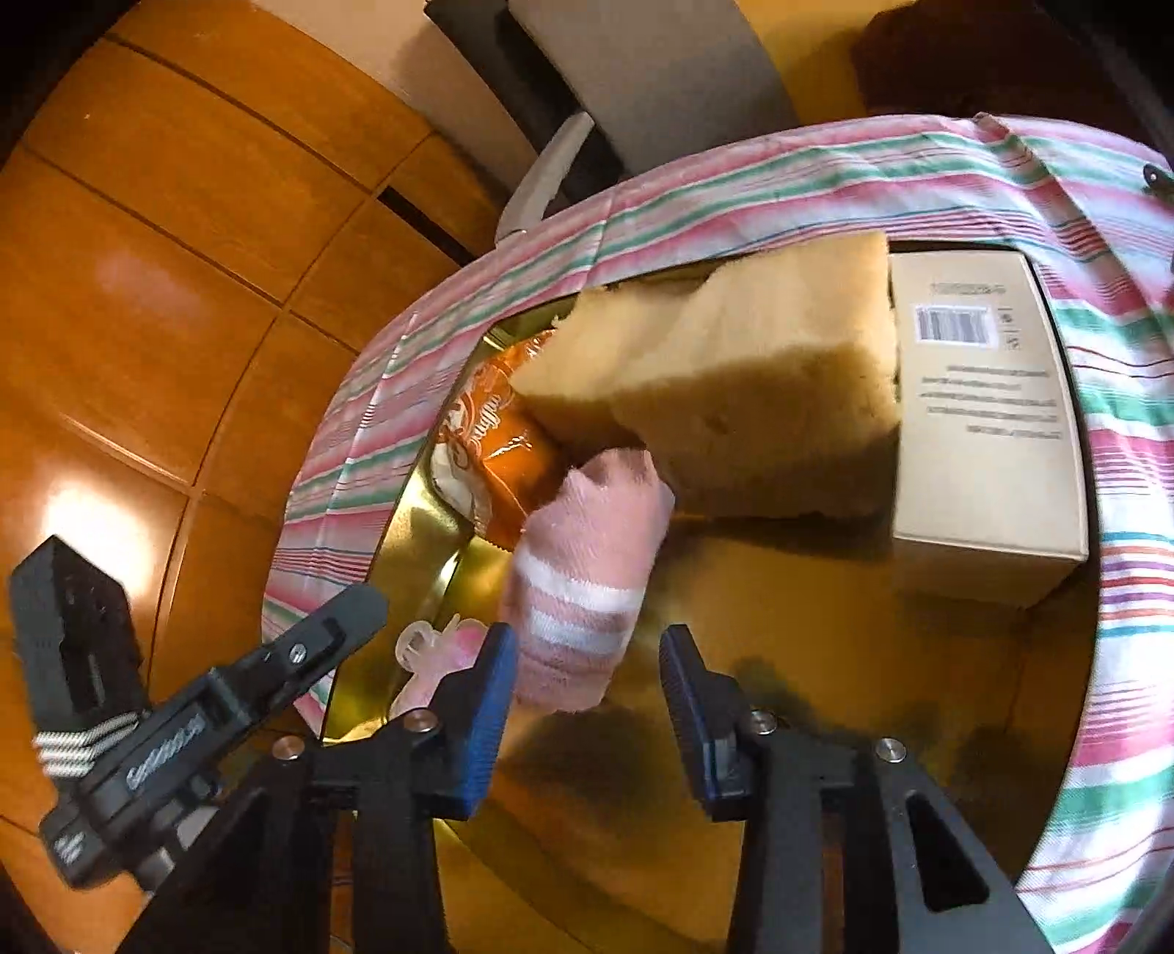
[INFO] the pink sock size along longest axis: 9.1 cm
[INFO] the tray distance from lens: 13.0 cm
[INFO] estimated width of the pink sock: 4.6 cm
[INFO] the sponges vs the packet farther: The packet
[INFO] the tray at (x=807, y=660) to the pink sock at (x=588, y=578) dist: 7.8 cm
